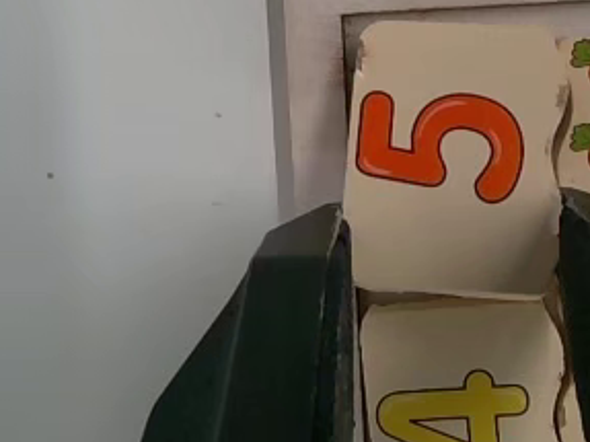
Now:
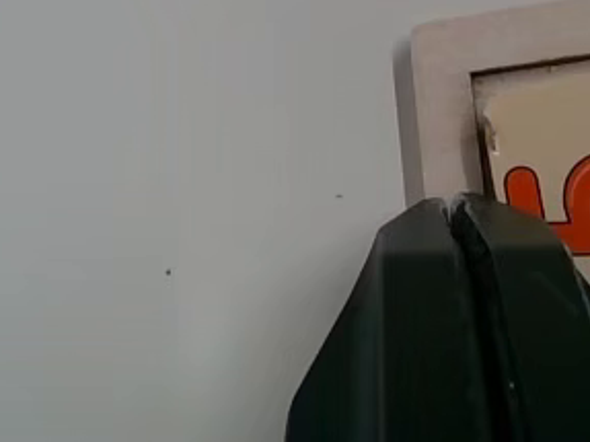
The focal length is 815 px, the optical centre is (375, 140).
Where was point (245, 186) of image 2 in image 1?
[115, 107]
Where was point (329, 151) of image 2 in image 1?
[199, 79]
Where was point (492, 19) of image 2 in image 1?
out of view
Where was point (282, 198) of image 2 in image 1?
[152, 123]
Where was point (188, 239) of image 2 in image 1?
[59, 155]
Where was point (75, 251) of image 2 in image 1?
out of view
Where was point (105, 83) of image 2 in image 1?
out of view
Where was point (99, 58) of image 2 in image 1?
out of view
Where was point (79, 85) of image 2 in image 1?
out of view
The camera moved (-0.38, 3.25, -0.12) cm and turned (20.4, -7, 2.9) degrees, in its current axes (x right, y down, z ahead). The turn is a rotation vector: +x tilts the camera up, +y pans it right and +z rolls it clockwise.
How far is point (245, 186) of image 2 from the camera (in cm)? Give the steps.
Same point in image 1: (115, 107)
Lens distortion: small
Corrected for the turn = (115, 107) rotated by (-20.4, 7, -2.9) degrees = (218, 414)
Shift in y = 414 − 186 = 228 px
Pixels from centre = 414 − 140 = 274 px
Depth = (focal length × move down − pixels from centre × move ahead) / shift = (815 × 3.25 − 274 × (-0.12)) / 228 = (2648.75 − (-32.88)) / 228 = 2681.63 / 228 = 11.8 cm
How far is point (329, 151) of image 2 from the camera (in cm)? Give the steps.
Same point in image 1: (199, 79)
Lens distortion: small
Corrected for the turn = (199, 79) rotated by (-20.4, 7, -2.9) degrees = (302, 381)
Shift in y = 381 − 151 = 230 px
Pixels from centre = 381 − 140 = 241 px
Depth = (focal length × move down − pixels from centre × move ahead) / shift = (815 × 3.25 − 241 × (-0.12)) / 230 = (2648.75 − (-28.92)) / 230 = 2677.67 / 230 = 11.6 cm
